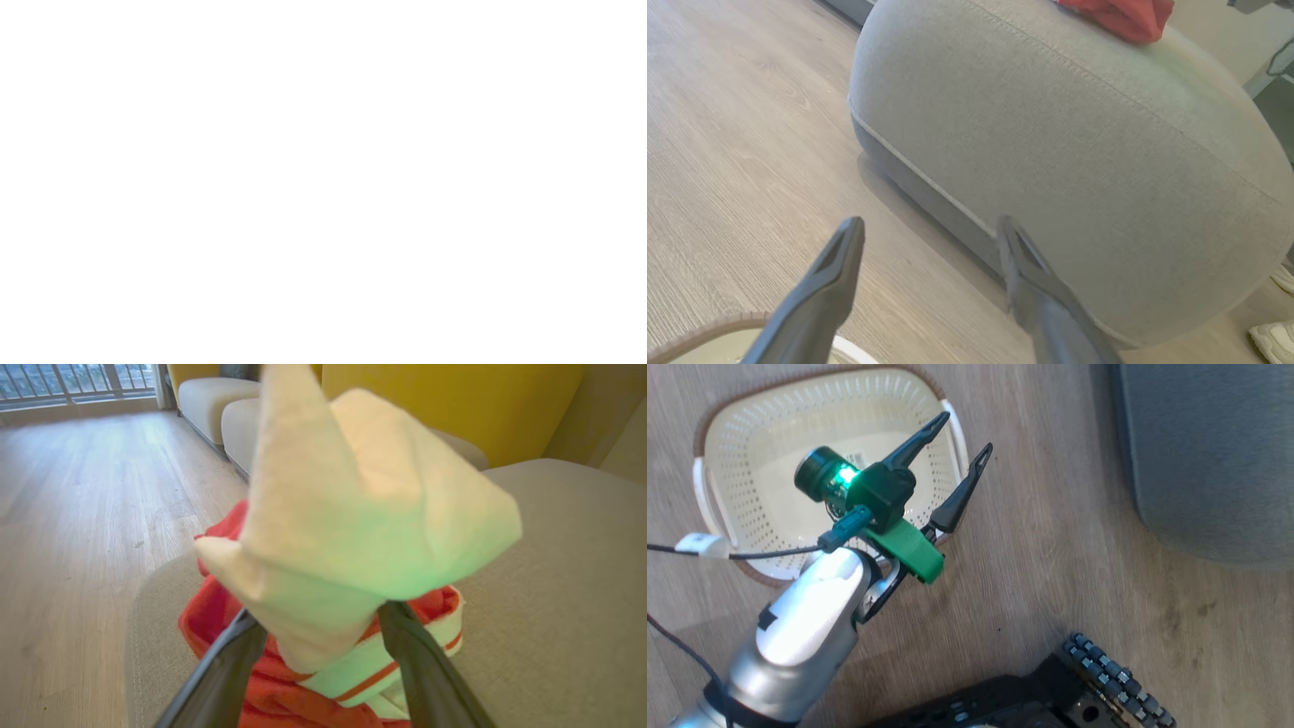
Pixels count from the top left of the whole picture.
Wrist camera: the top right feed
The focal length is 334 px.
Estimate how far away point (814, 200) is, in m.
0.54
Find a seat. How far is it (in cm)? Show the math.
Location: (1050, 156)
Edge pixels: (867, 18), (1275, 265)
Span in pixels = √((1275 - 867)² + (265 - 18)²) = 477 px
Actual span ≈ 54.3 cm
Distance = focal length · actual span / span in pixels = 334 · 54.3 / 477 = 38.0 cm
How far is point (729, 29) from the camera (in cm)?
80.1
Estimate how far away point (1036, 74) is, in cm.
35.5
